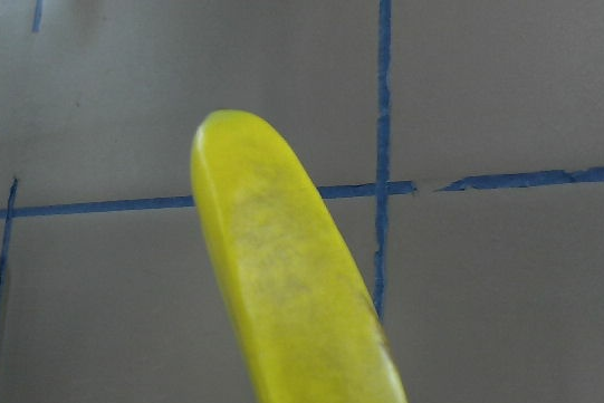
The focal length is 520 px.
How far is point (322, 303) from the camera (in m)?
0.136
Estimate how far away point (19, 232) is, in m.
0.532
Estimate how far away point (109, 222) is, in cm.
48.8
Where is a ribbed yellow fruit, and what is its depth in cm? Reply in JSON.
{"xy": [296, 296], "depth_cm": 13.5}
